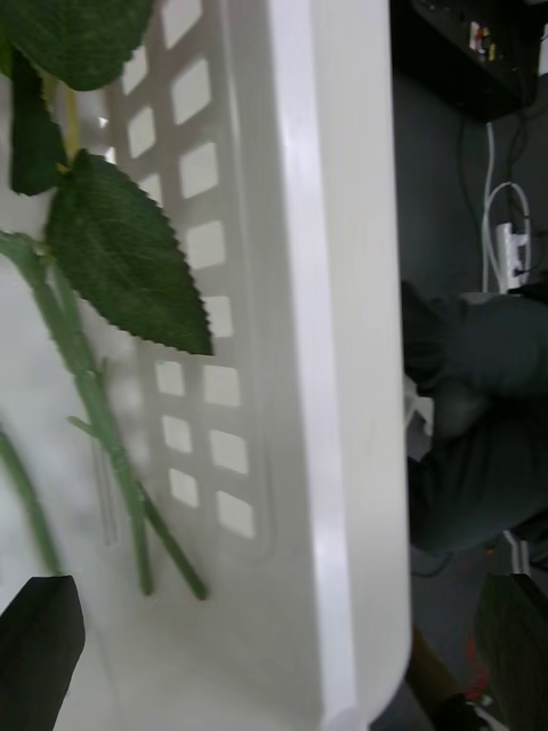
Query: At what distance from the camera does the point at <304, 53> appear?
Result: Close to 12.7 centimetres.
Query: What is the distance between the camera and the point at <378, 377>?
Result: The camera is 32.5 centimetres from the point at <378, 377>.
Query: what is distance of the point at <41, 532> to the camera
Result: It's about 18.6 centimetres away.
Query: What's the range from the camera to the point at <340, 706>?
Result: Approximately 15.2 centimetres.
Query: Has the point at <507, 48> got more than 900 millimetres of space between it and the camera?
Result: yep
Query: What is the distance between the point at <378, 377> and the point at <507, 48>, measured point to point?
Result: It comes to 167.9 centimetres.
